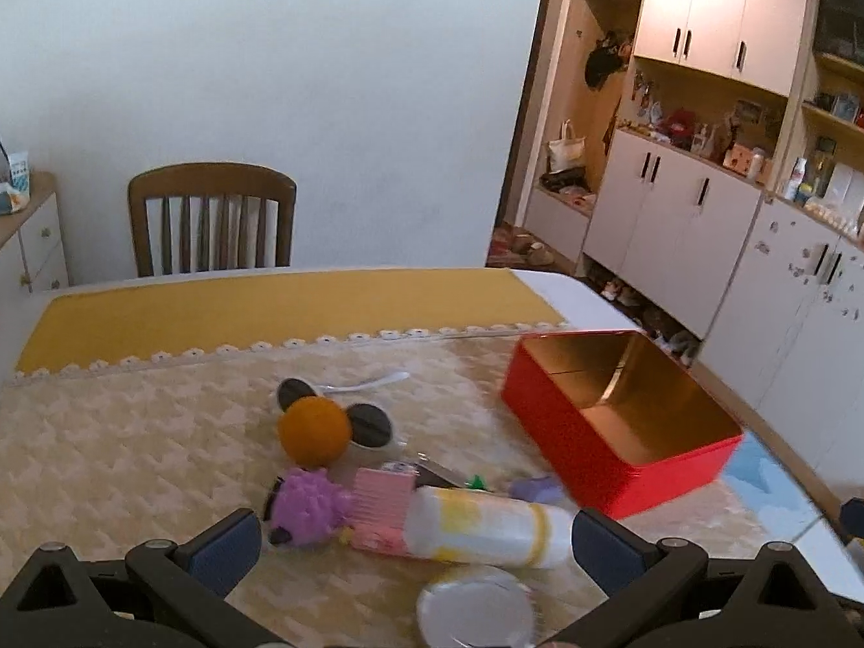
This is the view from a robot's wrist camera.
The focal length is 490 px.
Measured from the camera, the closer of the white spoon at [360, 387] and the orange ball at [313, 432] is the orange ball.
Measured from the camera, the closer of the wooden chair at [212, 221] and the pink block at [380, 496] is the pink block.
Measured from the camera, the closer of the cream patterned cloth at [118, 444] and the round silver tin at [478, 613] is the round silver tin.
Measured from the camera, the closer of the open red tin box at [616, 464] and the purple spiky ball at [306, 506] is the purple spiky ball.
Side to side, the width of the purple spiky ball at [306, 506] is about 0.046 m.
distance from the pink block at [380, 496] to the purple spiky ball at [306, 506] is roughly 0.061 m
